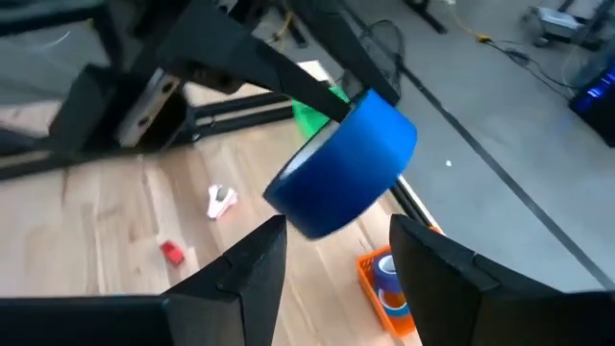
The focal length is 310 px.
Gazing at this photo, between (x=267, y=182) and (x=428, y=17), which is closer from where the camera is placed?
(x=267, y=182)

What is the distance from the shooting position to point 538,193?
1.793 meters

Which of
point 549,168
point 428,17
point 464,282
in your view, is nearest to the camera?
point 464,282

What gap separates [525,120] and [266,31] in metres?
2.064

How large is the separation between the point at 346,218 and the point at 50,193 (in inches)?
23.53

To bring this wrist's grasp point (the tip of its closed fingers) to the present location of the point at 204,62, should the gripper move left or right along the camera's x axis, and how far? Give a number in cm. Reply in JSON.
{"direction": "left", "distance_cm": 5.0}

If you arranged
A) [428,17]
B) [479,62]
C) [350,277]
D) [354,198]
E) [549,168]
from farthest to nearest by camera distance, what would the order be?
[428,17], [479,62], [549,168], [350,277], [354,198]

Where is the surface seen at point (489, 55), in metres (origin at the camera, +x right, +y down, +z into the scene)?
(1.532, -1.032, 2.686)

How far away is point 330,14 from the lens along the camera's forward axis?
110 millimetres

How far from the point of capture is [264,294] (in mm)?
75

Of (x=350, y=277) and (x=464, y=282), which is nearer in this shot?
(x=464, y=282)

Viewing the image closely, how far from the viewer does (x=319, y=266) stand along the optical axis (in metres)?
0.493

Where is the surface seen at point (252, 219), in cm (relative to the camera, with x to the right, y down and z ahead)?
(-10.3, 7.7, 52.6)

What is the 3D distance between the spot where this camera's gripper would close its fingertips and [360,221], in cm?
45.5

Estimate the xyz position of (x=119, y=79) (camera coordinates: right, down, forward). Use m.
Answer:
(-0.077, -0.038, 0.123)

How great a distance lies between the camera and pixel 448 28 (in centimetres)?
292.1

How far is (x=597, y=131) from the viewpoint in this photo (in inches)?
85.99

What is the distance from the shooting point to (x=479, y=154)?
6.344ft

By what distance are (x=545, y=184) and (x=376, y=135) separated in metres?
2.220

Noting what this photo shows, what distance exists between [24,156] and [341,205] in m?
0.659

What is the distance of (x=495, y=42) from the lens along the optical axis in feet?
9.353

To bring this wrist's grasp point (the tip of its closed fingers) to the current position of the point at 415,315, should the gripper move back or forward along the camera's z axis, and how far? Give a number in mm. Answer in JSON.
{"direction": "back", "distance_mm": 22}

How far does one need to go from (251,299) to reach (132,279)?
0.470 meters

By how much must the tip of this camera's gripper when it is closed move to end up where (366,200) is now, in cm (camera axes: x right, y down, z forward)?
(0.6, -1.0, -1.0)

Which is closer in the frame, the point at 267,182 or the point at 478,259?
the point at 478,259

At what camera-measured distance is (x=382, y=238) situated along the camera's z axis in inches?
21.14

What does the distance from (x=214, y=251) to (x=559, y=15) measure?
145.35 inches
